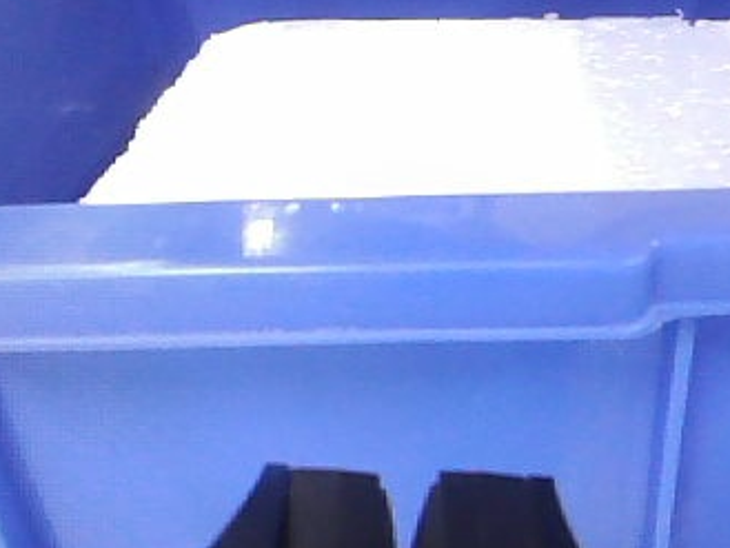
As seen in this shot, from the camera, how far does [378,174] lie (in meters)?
0.39

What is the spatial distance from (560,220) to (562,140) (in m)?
0.23

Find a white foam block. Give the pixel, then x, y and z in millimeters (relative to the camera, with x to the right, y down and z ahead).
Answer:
(455,114), at (34, -60, 415)

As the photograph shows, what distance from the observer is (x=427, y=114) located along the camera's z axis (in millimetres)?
417

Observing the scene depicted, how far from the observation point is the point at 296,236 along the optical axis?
0.17 meters

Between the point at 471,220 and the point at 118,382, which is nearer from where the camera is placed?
the point at 471,220

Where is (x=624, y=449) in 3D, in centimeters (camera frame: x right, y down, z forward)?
(5.0, 3.3, 20.8)

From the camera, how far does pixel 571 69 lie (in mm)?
435

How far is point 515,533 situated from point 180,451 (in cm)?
12.6

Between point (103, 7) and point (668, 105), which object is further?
point (103, 7)

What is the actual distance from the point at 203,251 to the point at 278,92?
0.30 m

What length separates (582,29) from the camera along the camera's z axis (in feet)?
1.53

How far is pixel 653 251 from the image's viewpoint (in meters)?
0.16

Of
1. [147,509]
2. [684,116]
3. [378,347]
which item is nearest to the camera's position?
[378,347]

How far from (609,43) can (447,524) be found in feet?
1.25

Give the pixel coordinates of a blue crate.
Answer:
(400,358)

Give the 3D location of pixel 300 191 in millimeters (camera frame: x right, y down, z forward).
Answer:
(-22, -29, 384)

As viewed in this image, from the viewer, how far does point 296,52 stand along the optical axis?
0.49 m

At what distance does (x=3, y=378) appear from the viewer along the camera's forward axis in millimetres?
204
